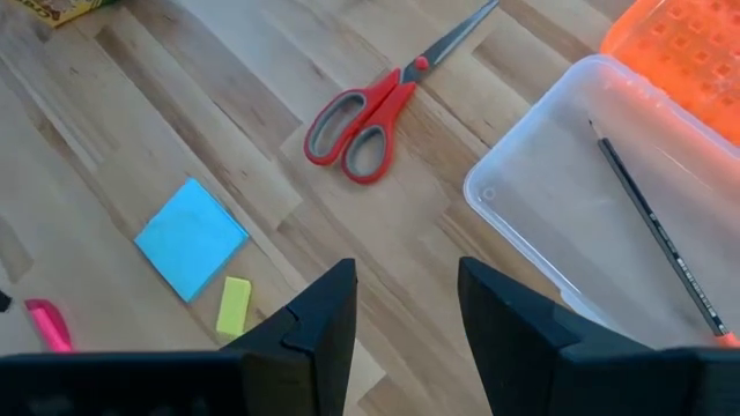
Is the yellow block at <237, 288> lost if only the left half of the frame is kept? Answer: No.
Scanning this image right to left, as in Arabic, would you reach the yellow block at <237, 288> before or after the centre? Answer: After.
